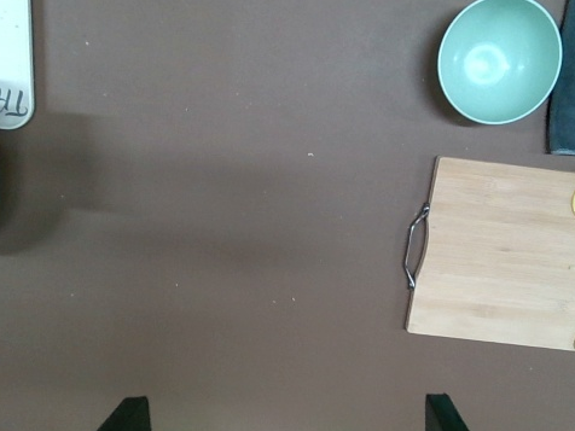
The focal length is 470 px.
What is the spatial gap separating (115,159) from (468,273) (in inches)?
18.49

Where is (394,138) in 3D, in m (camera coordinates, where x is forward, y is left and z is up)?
(0.567, -0.131, 0.094)

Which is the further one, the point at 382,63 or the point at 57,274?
the point at 57,274

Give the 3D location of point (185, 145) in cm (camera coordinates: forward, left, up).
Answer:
(58.8, 12.4, 8.6)

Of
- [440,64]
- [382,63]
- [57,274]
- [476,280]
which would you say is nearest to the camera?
[440,64]

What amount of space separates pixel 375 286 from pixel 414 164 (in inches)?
6.58

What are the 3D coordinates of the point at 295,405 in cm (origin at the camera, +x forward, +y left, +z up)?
(65.9, -1.2, -27.2)

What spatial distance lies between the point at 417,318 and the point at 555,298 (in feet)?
0.600

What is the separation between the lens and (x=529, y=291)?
58.7cm

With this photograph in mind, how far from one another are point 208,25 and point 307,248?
0.291m

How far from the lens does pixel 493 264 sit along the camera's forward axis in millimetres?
583

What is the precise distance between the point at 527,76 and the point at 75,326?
657mm

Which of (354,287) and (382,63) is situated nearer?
(382,63)

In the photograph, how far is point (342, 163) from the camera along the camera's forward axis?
0.578 metres

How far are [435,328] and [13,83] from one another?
0.608m

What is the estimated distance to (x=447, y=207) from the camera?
1.874 feet

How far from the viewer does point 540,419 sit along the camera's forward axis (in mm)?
637

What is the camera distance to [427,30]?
537 mm

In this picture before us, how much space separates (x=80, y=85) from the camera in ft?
1.905

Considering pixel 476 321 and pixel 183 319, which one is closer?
pixel 476 321

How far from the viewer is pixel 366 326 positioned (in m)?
0.624

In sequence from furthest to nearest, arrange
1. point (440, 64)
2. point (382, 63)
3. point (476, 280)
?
point (476, 280) > point (382, 63) > point (440, 64)

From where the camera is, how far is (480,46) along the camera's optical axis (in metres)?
0.526
